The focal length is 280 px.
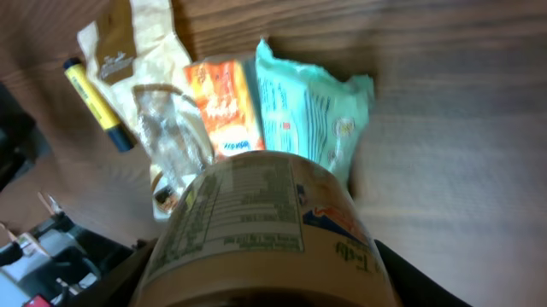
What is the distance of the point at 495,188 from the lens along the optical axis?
0.161 metres

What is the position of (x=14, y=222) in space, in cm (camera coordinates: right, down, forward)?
(-75.2, 20.6, 80.6)

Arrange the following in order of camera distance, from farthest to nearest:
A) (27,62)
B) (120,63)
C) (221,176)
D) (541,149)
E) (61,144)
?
1. (61,144)
2. (27,62)
3. (120,63)
4. (541,149)
5. (221,176)

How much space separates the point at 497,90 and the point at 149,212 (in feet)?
1.541

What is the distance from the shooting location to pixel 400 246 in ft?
0.732

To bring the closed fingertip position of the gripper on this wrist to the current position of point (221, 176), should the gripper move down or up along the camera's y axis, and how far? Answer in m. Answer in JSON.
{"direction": "up", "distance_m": 0.027}

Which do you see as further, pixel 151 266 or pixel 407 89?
pixel 407 89

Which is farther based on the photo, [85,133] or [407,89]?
[85,133]

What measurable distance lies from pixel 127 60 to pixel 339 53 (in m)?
0.171

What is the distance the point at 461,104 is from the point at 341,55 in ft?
0.230

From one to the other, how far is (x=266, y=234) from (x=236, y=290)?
14mm

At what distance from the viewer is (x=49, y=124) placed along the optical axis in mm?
474

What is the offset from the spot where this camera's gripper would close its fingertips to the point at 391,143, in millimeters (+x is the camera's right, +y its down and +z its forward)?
(78, -40, 84)

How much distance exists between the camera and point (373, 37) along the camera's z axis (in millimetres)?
150

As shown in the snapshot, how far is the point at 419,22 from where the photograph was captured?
136 millimetres

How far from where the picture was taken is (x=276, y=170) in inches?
3.32

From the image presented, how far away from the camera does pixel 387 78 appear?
0.158m

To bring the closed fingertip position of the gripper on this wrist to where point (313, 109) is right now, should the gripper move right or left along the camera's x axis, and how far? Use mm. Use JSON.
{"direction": "right", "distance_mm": 24}

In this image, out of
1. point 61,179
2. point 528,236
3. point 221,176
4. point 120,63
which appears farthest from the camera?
point 61,179

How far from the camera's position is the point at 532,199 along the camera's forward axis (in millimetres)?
154

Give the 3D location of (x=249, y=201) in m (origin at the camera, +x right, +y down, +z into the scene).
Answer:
(-0.006, 0.013, 0.072)

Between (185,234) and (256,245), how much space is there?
21 mm

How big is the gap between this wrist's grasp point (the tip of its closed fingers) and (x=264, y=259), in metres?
0.039

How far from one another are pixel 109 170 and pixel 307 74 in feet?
1.369

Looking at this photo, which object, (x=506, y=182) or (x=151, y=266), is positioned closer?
(x=151, y=266)

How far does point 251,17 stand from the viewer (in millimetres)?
179

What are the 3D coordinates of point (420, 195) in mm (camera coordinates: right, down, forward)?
(102, 30, 188)
